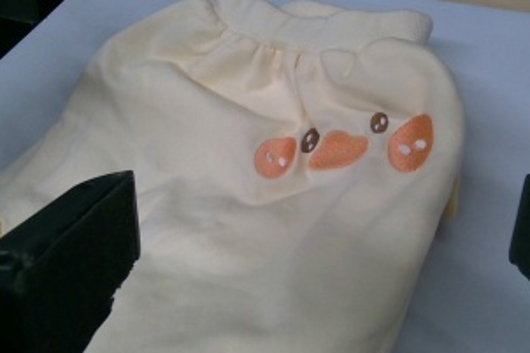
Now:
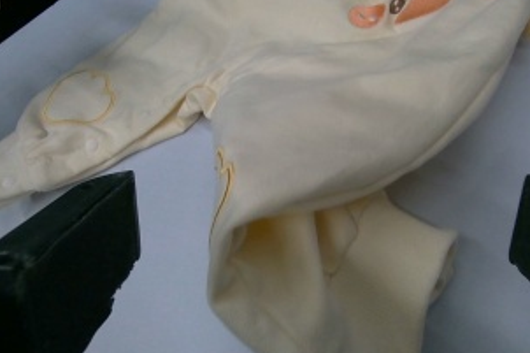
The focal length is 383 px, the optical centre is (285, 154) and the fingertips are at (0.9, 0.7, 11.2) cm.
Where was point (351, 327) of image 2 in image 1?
out of view
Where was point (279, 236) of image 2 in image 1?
out of view
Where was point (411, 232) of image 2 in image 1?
out of view
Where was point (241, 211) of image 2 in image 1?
out of view
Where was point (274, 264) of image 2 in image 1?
out of view
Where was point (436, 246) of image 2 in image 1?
out of view
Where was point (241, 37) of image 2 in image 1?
[148, 167]
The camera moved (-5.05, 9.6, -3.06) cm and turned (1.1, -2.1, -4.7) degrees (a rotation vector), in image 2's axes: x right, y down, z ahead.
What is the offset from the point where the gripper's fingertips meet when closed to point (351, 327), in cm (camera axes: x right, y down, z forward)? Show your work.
Match in image 1: out of view, so can't triangulate
Depth ≈ 13.8 cm
Right of the camera = (x − centre x) × depth / focal length = (351 − 285) × 13.8 / 383 = 2.4 cm
Down from the camera = (y − centre y) × depth / focal length = (327 − 154) × 13.8 / 383 = 6.2 cm
Offset = (right, down, depth) − fingertips = (2.4, 6.2, 13.8) − (0.9, 0.7, 11.2) = (1.5, 5.5, 2.6) cm
Is that point where the fingertips would close? no
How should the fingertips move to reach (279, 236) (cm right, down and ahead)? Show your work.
Match in image 1: out of view, so can't triangulate
Depth ≈ 13.0 cm
Right of the camera = (x − centre x) × depth / focal length = (279 − 285) × 13.0 / 383 = -0.2 cm
Down from the camera = (y − centre y) × depth / focal length = (236 − 154) × 13.0 / 383 = 2.8 cm
Offset = (right, down, depth) − fingertips = (-0.2, 2.8, 13.0) − (0.9, 0.7, 11.2) = (-1.1, 2.1, 1.8) cm
Is that point where the fingertips would close? no
